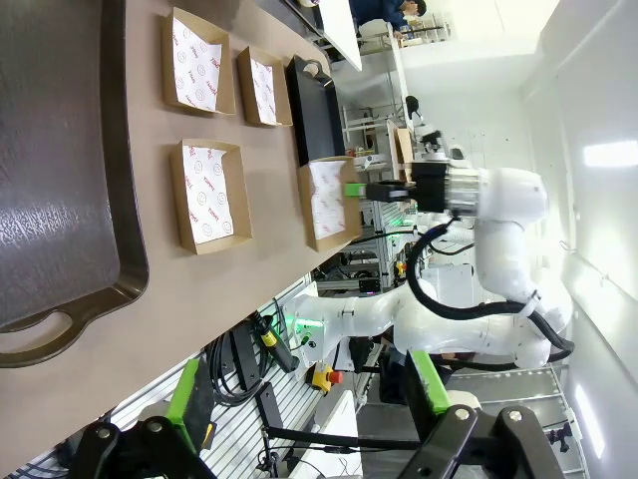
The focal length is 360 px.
What's the depth of point (46, 80) in this frame (cm)?
=> 24.8 centimetres
distance point (335, 19) and point (135, 280)
(in cm)
=> 131.3 centimetres
Which is the more faraway one, point (584, 91) or point (507, 131)?
=> point (507, 131)
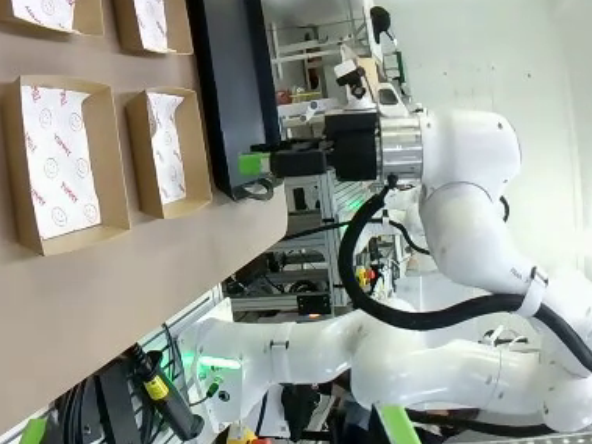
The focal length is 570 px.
What's the depth of point (327, 430) in this frame (cm)?
=> 265.0 centimetres
distance point (314, 246) and point (44, 266)
(in cm)
=> 207.2 centimetres
Which is the more faraway one, point (311, 57) or point (550, 293)?
=> point (311, 57)
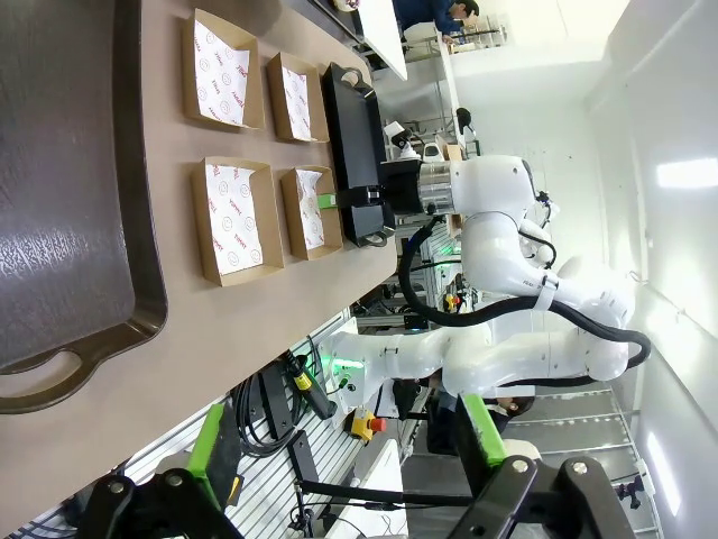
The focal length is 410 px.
What's the depth of point (51, 254) in this frame (cm)?
=> 25.8 centimetres
distance point (438, 85) and point (256, 520)
(in cm)
=> 404.3 centimetres
Which is the more faraway one, point (592, 80) or point (672, 133)?
=> point (592, 80)
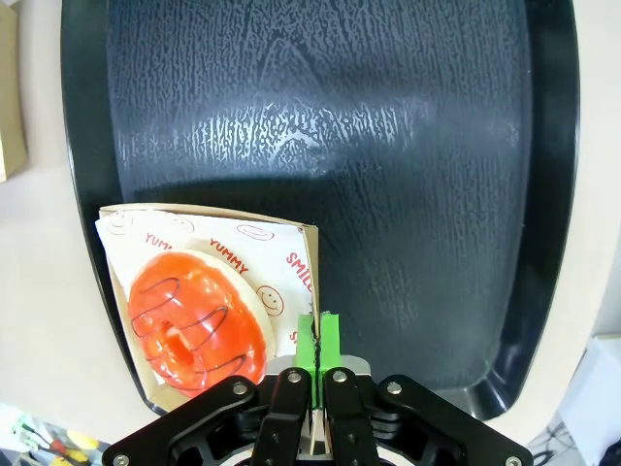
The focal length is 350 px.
What's the depth of point (479, 136) in this frame (cm)?
=> 17.5 centimetres
distance point (167, 61) and point (50, 204)
(in cm)
=> 14.1 centimetres
Which is the more faraway one, point (483, 86) or point (50, 204)?
=> point (50, 204)
